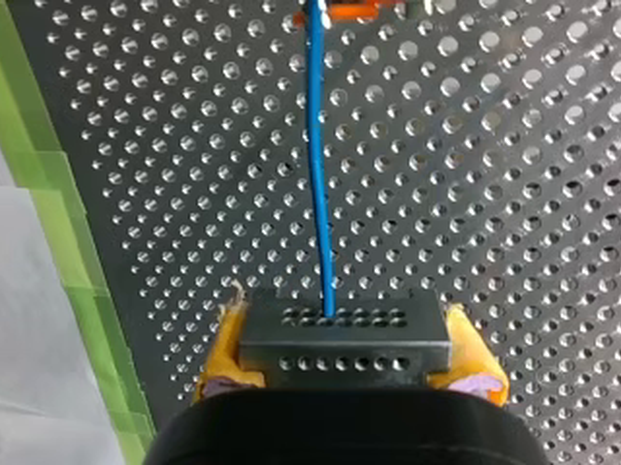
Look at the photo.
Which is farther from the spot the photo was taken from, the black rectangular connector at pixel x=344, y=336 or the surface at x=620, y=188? the surface at x=620, y=188
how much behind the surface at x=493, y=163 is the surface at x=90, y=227 approx. 4.2 in
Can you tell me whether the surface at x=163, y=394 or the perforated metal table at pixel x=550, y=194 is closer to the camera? the perforated metal table at pixel x=550, y=194
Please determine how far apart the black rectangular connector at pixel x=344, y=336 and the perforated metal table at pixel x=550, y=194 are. approx. 9.3 in
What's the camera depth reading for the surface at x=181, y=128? approx. 14.2 in
